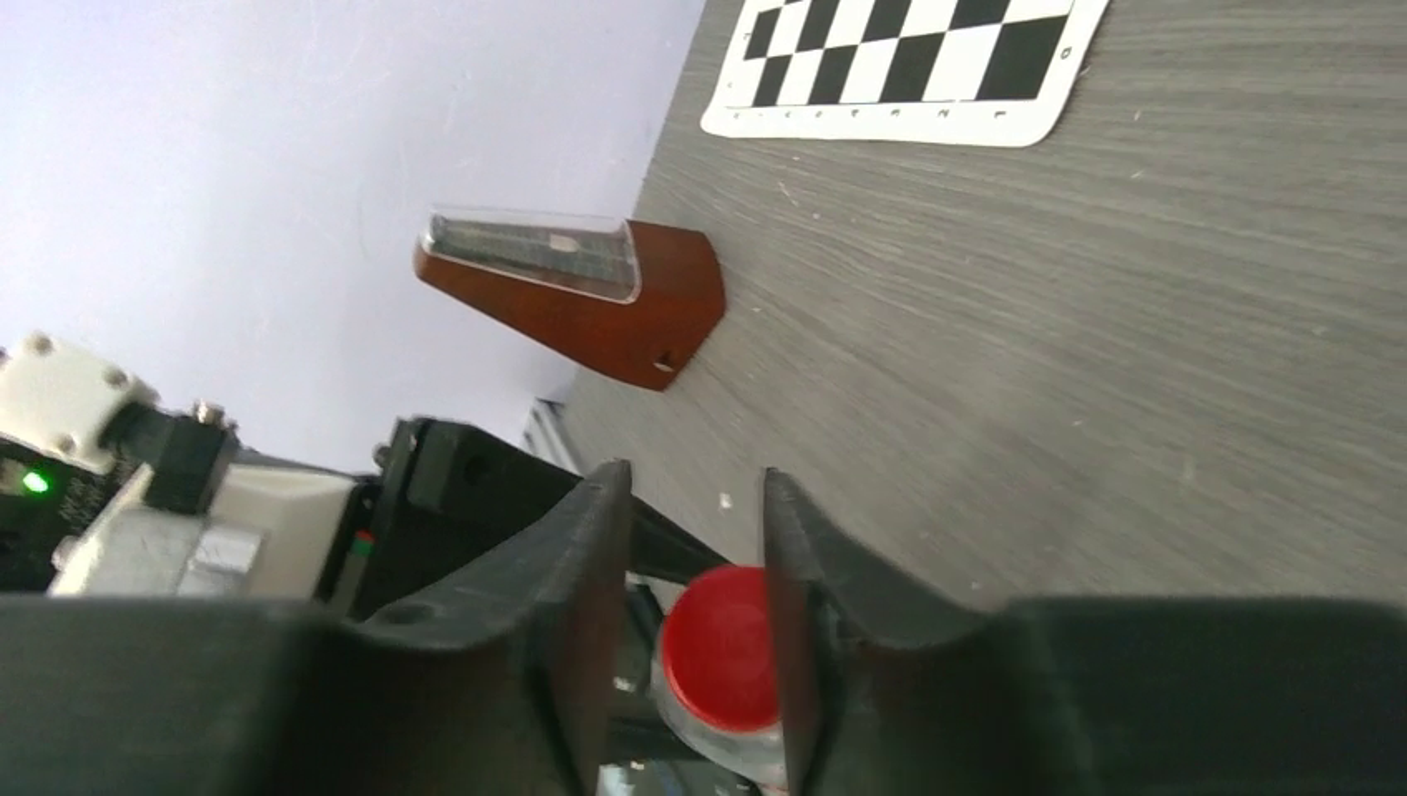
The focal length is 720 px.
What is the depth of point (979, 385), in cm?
31.1
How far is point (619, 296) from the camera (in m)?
0.486
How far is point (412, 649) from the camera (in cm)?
4.5
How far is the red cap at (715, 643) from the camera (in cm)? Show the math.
Physical span ≈ 2.9 cm
Edges: (707, 573), (725, 729)
Span in the image = √((725 - 707)² + (729 - 573)²) = 157 px
Depth = focal length × physical span / span in the image = 720 × 2.9 / 157 = 13.3 cm
